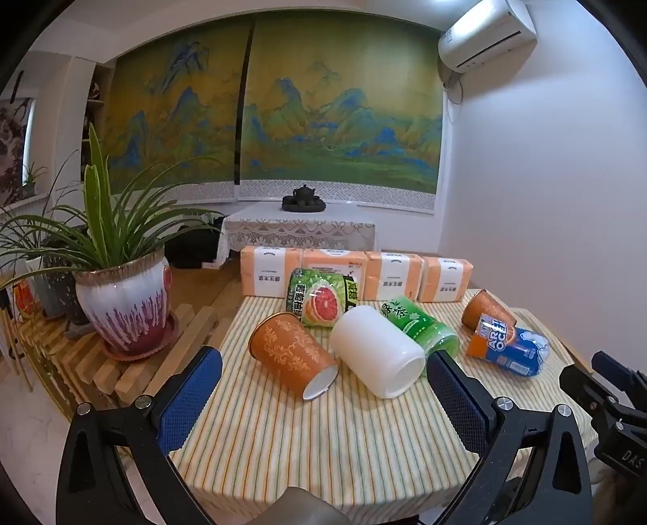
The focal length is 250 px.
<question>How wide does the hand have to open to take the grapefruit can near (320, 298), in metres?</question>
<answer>0.094 metres</answer>
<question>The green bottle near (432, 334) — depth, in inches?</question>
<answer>10.6 inches</answer>
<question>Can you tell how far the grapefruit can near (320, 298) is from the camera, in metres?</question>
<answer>0.331 metres</answer>
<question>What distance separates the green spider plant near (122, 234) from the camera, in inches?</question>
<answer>9.9 inches</answer>
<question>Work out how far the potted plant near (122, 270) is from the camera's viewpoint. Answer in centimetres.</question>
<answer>22.0 centimetres</answer>
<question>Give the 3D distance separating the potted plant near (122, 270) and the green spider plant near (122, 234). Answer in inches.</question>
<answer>2.8 inches</answer>
